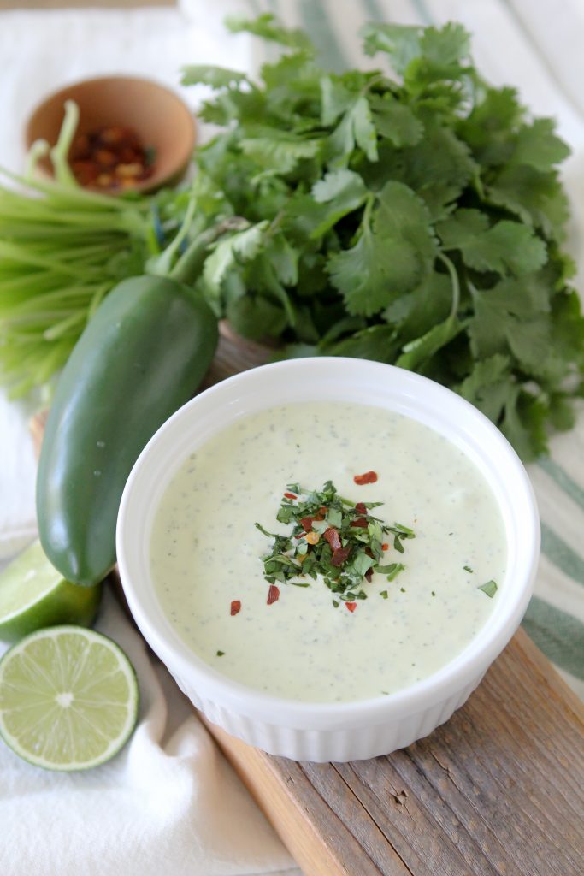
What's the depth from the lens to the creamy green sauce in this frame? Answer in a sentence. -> Judging by eye, the creamy green sauce is 0.386 m from the camera.
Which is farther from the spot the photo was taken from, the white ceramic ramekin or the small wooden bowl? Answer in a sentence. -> When the white ceramic ramekin and the small wooden bowl are compared by camera distance, the farther is the small wooden bowl.
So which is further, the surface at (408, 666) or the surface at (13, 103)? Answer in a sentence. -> In terms of distance to the camera, between the surface at (408, 666) and the surface at (13, 103) the larger belongs to the surface at (13, 103).
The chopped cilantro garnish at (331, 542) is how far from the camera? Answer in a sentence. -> From the viewpoint of this photo, the chopped cilantro garnish at (331, 542) is 0.396 m away.
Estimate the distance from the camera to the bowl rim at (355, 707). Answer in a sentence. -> The image puts the bowl rim at (355, 707) at a depth of 0.363 m.
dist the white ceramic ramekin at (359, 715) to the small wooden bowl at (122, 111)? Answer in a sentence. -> Going straight from the white ceramic ramekin at (359, 715) to the small wooden bowl at (122, 111) covers 0.369 m.
